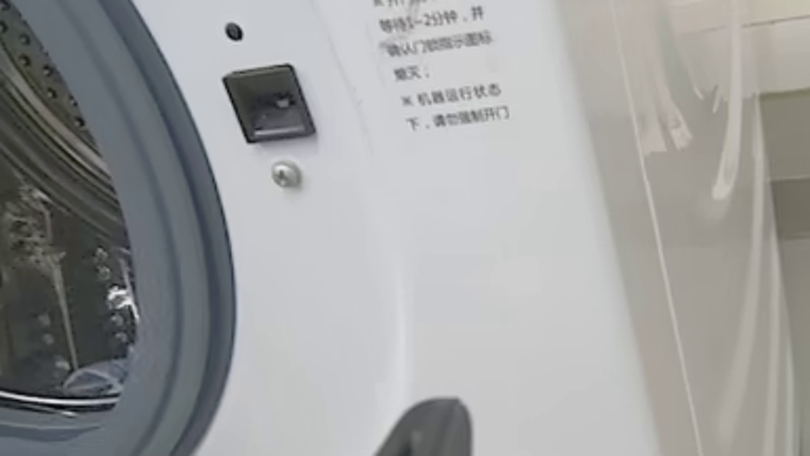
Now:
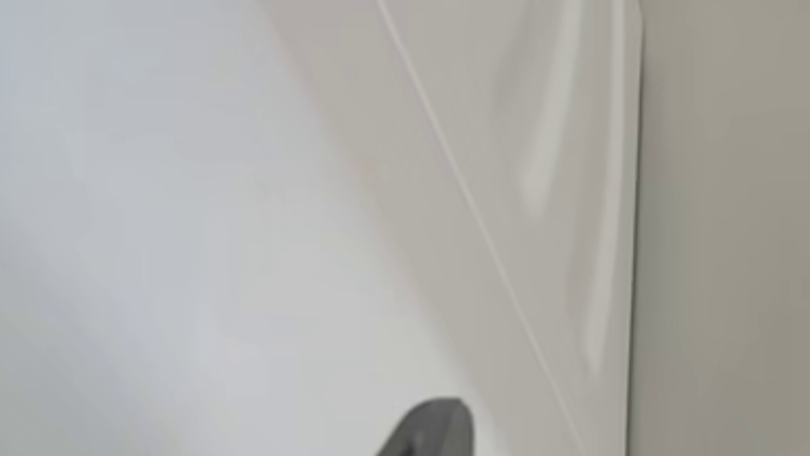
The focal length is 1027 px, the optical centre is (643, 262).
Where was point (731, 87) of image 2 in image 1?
out of view
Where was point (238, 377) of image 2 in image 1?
out of view
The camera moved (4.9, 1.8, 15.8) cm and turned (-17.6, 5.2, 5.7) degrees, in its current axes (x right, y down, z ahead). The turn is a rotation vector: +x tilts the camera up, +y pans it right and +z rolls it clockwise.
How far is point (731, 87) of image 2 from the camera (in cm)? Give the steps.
Same point in image 1: out of view, so can't triangulate
Estimated depth ≈ 60.3 cm
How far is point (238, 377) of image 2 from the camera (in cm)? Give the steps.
Same point in image 1: out of view, so can't triangulate
Estimated depth ≈ 24.9 cm
